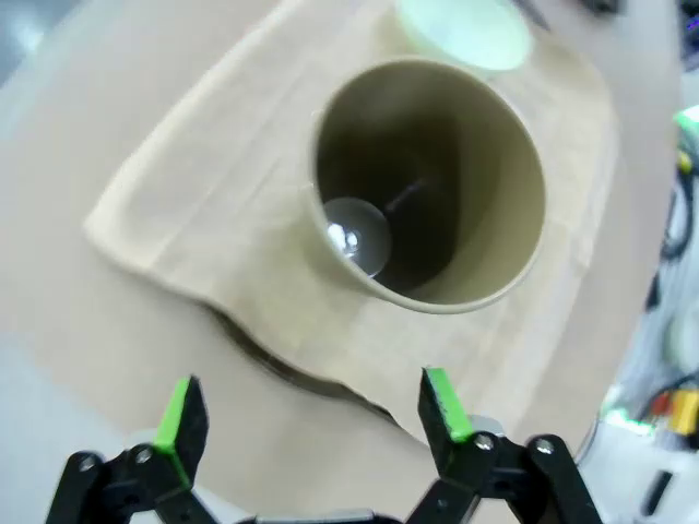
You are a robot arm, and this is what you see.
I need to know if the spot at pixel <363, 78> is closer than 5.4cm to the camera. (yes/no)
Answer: no
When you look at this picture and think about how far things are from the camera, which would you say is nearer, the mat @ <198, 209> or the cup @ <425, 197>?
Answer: The cup sits closer.
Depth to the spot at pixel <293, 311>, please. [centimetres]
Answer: The spot at pixel <293, 311> sits about 26.7cm away.
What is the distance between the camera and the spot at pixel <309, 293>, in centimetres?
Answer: Somewhere near 27.0cm.
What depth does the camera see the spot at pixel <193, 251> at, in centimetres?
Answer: Close to 25.1cm.
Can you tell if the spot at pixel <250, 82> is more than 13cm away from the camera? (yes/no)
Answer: yes
